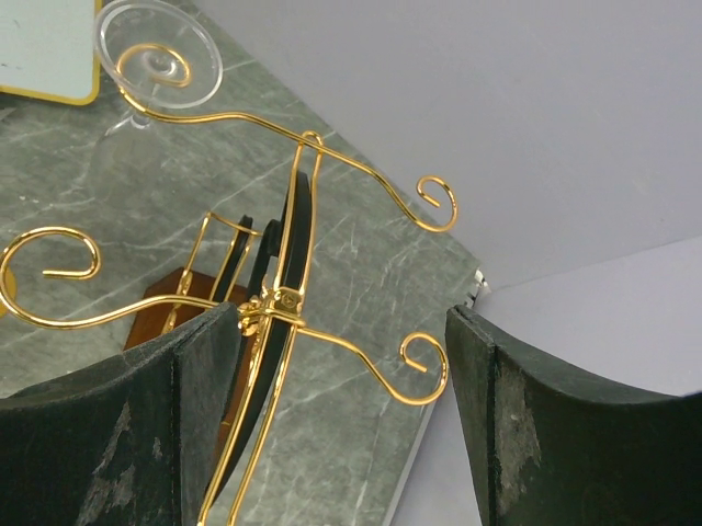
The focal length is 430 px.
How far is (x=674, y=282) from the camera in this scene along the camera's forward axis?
1.568ft

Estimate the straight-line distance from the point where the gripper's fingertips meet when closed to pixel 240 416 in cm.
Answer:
10.0

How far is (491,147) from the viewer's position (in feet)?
1.803

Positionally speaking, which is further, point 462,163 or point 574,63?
point 462,163

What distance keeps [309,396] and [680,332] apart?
40.8cm

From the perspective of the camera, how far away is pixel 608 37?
1.310ft

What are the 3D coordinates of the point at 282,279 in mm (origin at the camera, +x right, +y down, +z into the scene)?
(-41, 11, 230)

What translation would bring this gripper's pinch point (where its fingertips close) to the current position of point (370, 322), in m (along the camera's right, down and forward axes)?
(0.018, 0.069, 0.443)

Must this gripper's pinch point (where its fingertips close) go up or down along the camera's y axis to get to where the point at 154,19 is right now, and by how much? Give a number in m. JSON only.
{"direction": "up", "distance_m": 0.160}

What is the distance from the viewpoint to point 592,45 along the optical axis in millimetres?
410

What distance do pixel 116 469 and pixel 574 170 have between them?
0.553 meters

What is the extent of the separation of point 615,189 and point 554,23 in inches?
8.11

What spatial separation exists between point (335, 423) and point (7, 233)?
400 mm

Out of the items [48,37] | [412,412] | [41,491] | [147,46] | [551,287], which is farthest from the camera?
[551,287]

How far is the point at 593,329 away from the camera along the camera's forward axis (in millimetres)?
524

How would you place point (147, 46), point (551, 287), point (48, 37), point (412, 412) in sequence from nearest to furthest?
point (147, 46) < point (48, 37) < point (412, 412) < point (551, 287)

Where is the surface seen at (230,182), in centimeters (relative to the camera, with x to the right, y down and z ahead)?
(-16.1, -9.7, 54.2)

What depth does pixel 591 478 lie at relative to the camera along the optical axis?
0.060 meters

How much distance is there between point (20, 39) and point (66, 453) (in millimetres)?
513

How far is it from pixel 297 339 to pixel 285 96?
0.346 m

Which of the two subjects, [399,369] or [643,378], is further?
[399,369]

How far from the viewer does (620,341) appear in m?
0.483

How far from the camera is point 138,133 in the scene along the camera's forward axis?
0.499 metres

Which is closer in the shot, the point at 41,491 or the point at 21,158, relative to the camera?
the point at 41,491

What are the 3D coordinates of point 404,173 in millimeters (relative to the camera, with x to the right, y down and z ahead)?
(68, -132, 658)

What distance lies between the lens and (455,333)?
13.3cm

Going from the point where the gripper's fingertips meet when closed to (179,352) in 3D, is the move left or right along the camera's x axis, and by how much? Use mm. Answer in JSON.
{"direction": "left", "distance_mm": 39}
